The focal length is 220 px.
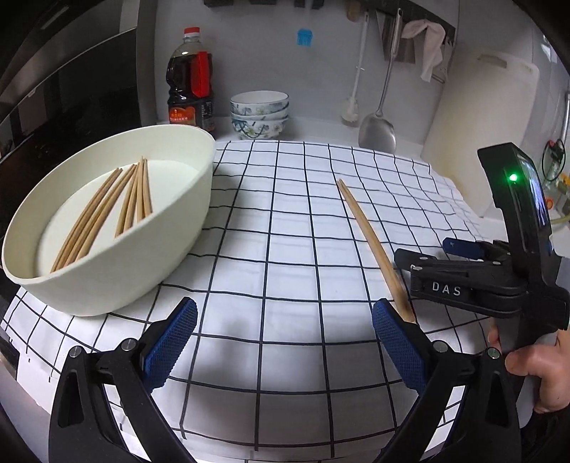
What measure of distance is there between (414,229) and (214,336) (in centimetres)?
27.6

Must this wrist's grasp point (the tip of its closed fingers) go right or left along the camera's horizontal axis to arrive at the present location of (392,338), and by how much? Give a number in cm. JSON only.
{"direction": "right", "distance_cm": 4.8}

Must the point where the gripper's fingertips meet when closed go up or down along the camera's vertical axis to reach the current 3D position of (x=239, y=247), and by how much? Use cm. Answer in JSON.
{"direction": "up", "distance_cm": 2.6}

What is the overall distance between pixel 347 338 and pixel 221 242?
149mm

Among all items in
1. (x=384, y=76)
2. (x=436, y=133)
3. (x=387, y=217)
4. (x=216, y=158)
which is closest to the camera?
(x=387, y=217)

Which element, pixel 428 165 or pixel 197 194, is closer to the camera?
pixel 197 194

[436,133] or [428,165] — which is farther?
[436,133]

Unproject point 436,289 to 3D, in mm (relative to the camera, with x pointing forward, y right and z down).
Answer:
(116, 99, 33)

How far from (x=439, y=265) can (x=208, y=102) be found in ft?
1.46

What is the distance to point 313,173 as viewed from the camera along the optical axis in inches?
13.36

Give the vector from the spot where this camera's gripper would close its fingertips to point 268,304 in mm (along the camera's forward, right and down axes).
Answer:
(42, -14, 19)

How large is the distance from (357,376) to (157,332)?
0.444 feet

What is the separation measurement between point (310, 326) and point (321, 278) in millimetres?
50

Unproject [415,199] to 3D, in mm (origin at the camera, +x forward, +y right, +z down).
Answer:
(323, 222, -66)

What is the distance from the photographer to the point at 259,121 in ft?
1.17

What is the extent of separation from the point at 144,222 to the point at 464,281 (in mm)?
197

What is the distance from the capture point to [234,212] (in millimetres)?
250

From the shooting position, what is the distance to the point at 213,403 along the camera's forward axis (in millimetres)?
106

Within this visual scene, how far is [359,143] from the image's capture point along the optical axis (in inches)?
16.80

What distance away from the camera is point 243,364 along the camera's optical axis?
0.13 m

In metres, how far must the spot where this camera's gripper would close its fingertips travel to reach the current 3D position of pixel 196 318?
0.06

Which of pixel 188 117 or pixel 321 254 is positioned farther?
pixel 188 117

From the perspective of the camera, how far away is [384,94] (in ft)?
1.19

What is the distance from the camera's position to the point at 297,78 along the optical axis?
1.293 feet

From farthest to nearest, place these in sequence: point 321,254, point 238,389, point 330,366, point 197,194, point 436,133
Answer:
point 436,133
point 321,254
point 197,194
point 330,366
point 238,389

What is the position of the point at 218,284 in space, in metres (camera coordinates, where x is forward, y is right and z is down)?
(0.179, -0.057, 0.040)

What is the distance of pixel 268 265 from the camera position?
0.20 meters
